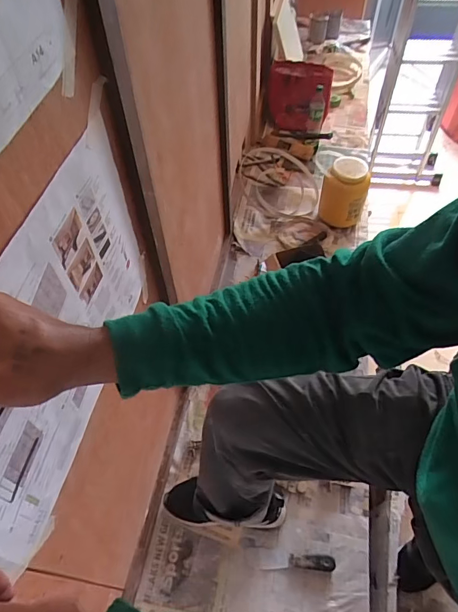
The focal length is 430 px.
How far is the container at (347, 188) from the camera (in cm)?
148.9
